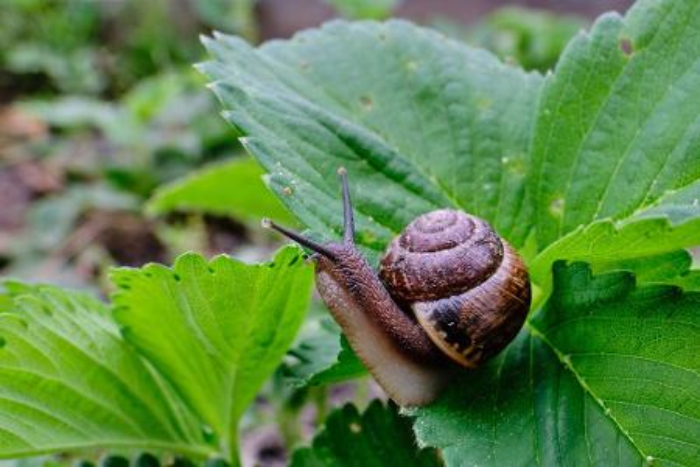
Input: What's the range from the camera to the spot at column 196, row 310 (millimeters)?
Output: About 187mm from the camera.
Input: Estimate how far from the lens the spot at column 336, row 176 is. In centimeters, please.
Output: The spot at column 336, row 176 sits about 20.0cm away.
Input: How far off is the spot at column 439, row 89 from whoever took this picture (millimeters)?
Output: About 217mm.
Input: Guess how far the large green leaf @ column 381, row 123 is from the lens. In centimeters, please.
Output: 21.4cm, roughly.
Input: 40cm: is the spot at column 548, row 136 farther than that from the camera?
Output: No.
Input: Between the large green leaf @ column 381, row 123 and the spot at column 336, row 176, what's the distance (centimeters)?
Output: Looks like 1.7cm.
